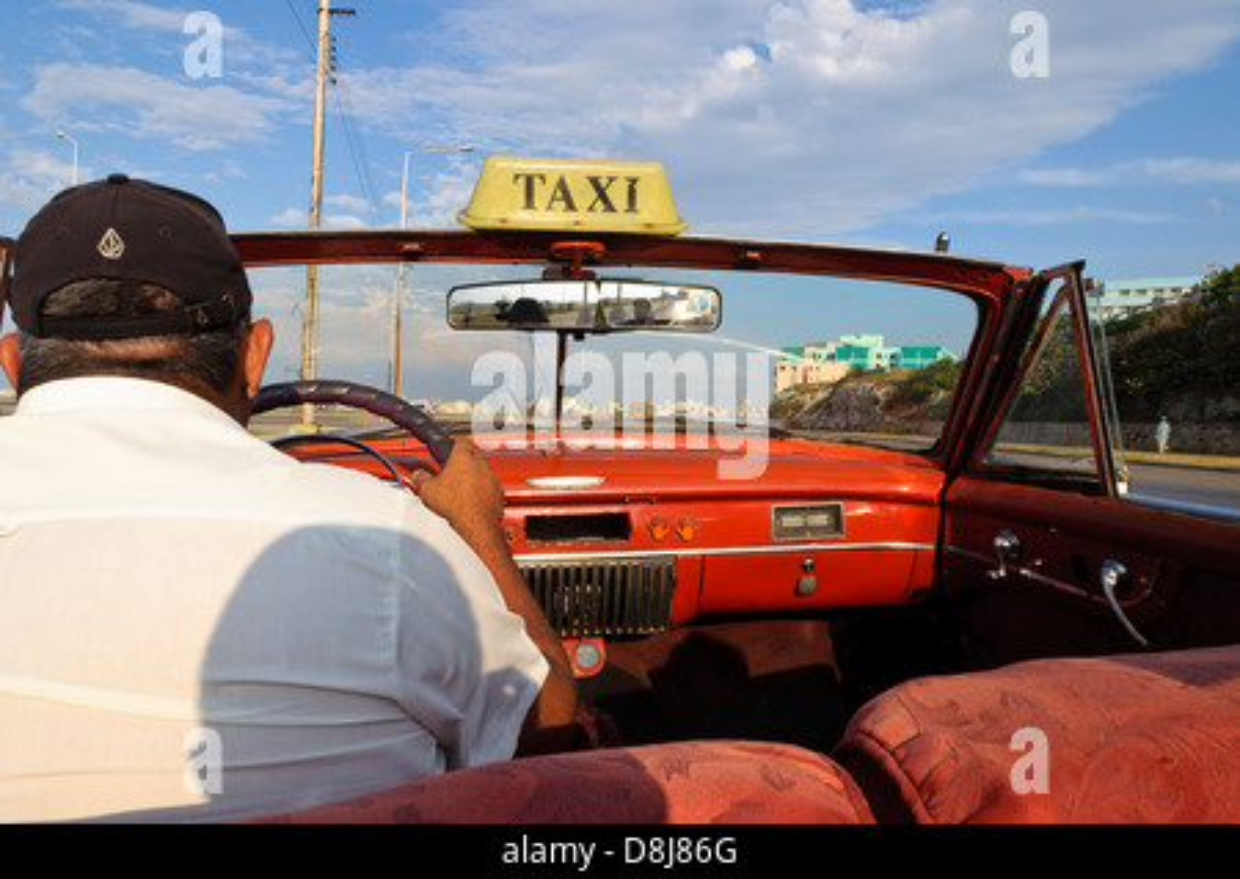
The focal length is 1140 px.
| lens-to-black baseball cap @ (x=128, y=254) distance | 35.2 in. |
